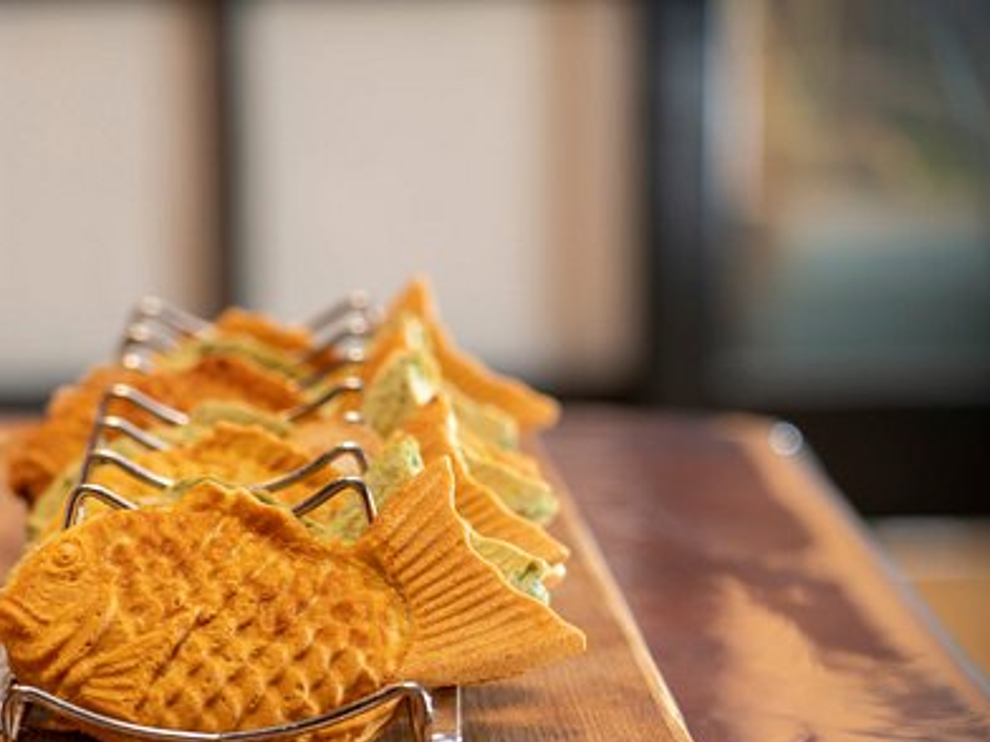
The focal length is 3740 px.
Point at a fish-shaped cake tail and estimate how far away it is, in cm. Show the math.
Pixel: (458, 591)
Endpoints: (387, 503), (518, 672)
Size in pixels = √((518 − 387)² + (672 − 503)²) = 214 px
Real size ≈ 5.3 cm
Distance = focal length × real size / size in pixels = 3740 × 5.3 / 214 = 92.6 cm
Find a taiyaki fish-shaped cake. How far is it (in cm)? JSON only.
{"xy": [263, 617], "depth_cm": 92.6}
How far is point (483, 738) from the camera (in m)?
0.95
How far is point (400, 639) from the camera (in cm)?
92.2
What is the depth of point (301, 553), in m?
0.94
